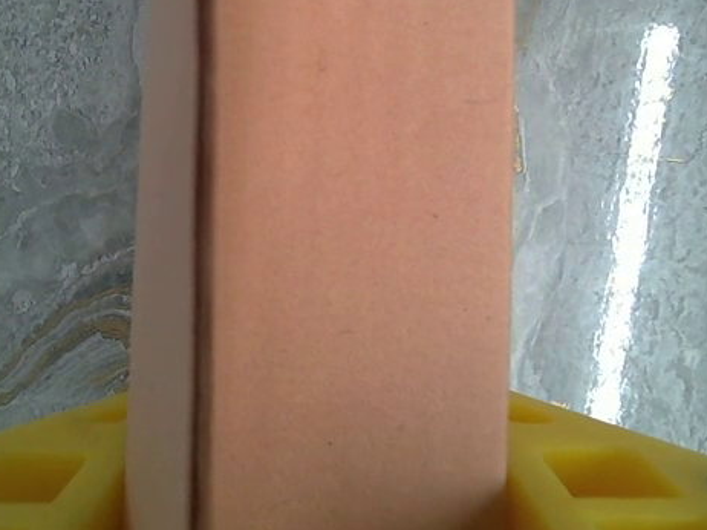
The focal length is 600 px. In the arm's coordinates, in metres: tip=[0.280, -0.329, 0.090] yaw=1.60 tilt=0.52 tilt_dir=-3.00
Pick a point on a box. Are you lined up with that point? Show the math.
Box: at (345, 176)
Where the gripper would land: (314, 418)
Offset right in the image ≈ 0.005 m
Offset up in the image ≈ 0.034 m
Image right, in the arm's axes = (cos(yaw), sin(yaw)) = (cos(1.60), sin(1.60)) = (-0.029, 1.000)
Image up, in the arm's axes = (-sin(yaw), cos(yaw)) = (-1.000, -0.029)
Move = offset right * image right + offset up * image up = 0.005 * (-0.029, 1.000) + 0.034 * (-1.000, -0.029) = (-0.034, 0.004) m
New position = tip + move = (0.280, -0.329) + (-0.034, 0.004) = (0.246, -0.325) m
Length of the move = sqrt((-0.034)^2 + 0.004^2) = 0.034 m
Lined up (within 0.02 m)? 0.034 >= 0.02, so no
